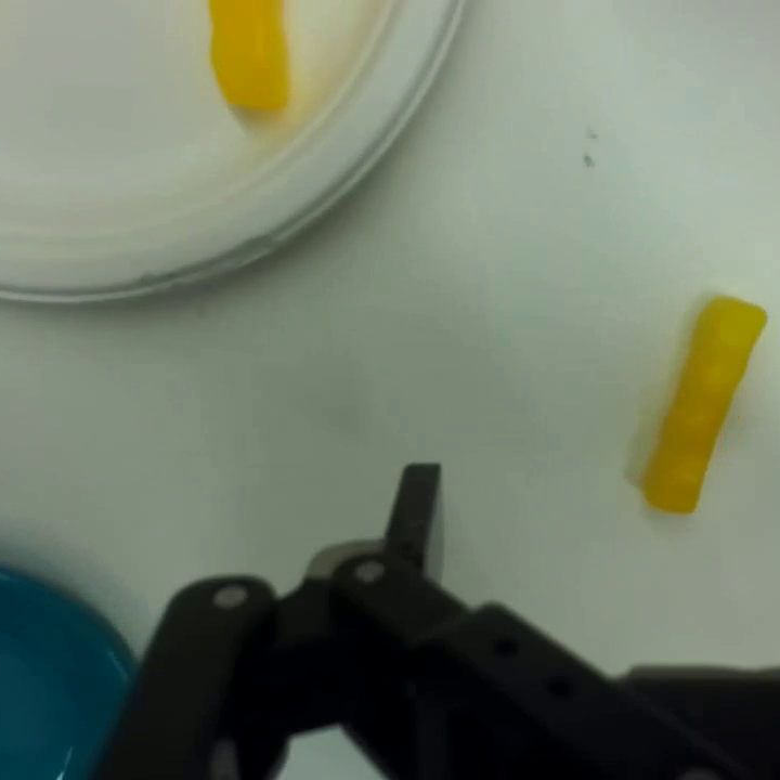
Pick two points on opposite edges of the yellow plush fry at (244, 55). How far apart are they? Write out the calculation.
Actual size ~ 1.5 cm
Edge pixels: (211, 57), (287, 54)
Size in the image = sqrt((287 - 211)**2 + (57 - 54)**2) = 76 px
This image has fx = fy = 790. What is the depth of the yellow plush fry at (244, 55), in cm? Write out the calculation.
Depth = focal length * actual size / size in the image = 790 * 1.5 / 76 = 15.6 cm
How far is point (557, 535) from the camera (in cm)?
20.4
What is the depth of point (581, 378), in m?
0.192
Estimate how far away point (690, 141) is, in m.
0.177
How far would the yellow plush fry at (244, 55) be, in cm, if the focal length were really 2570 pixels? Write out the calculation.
Depth = focal length * actual size / size in the image = 2570 * 1.5 / 76 = 50.7 cm
